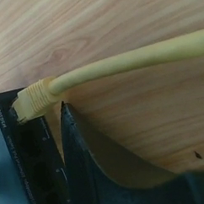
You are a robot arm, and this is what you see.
- nearest pick (the surface at (83, 201), the yellow plug at (35, 100)): The surface at (83, 201).
- the surface at (28, 144) distance from viewpoint: 15 cm.
- distance from camera to the surface at (23, 194): 15 cm.
- the surface at (8, 198) observed depth: 16 cm.
- distance from camera to the surface at (42, 169): 15 cm.
- the surface at (173, 50) depth estimate: 10 cm.
- the surface at (92, 90) observed depth: 14 cm.
